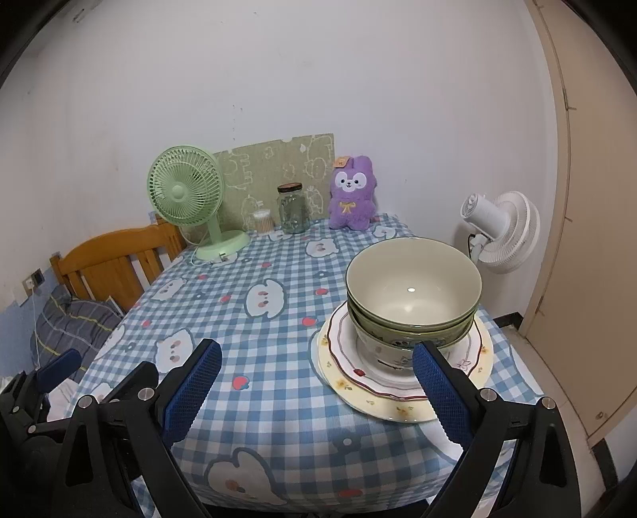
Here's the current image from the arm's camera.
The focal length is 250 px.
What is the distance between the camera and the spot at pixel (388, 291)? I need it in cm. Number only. 25.4
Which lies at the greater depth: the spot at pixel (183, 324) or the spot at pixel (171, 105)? spot at pixel (171, 105)
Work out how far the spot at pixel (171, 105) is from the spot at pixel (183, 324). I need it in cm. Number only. 69.5
